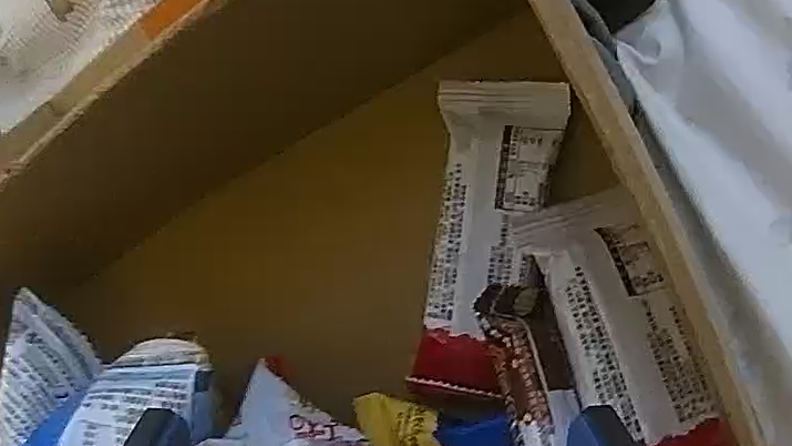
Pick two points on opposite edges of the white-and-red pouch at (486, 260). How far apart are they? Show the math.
Actual size ≈ 10.3 cm
Edges: (473, 397), (505, 82)
Apparent size = sqrt((505 - 473)^2 + (397 - 82)^2) = 317 px
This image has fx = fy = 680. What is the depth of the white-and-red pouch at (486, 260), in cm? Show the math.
Distance = focal length * actual size / apparent size = 680 * 10.3 / 317 = 22.1 cm
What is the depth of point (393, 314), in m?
0.24
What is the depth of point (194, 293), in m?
0.28
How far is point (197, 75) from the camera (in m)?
0.18
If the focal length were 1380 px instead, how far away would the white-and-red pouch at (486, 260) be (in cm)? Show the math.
Distance = focal length * actual size / apparent size = 1380 * 10.3 / 317 = 44.8 cm
